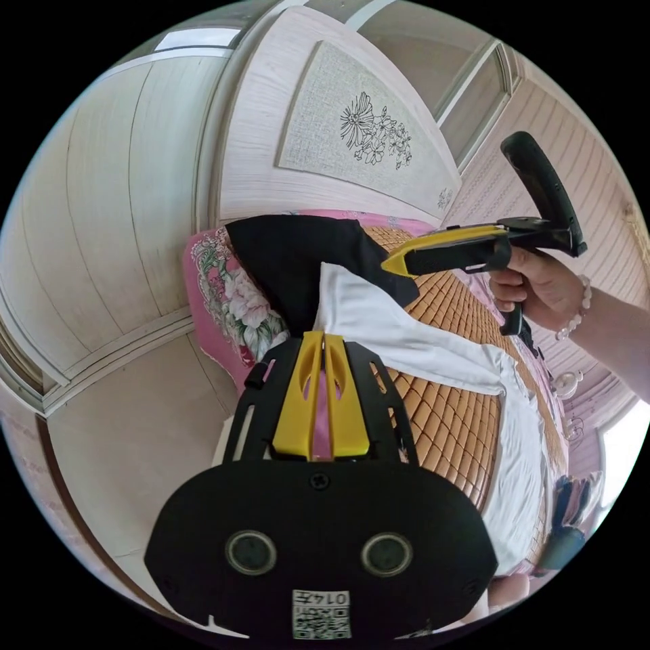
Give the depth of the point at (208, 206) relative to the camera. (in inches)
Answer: It's roughly 16.4 inches from the lens.
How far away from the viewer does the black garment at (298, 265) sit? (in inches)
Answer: I'd estimate 11.7 inches.
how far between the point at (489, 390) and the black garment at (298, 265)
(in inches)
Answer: I'd say 21.4 inches.
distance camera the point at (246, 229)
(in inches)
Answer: Roughly 11.3 inches.
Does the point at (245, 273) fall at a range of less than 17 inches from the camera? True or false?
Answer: true
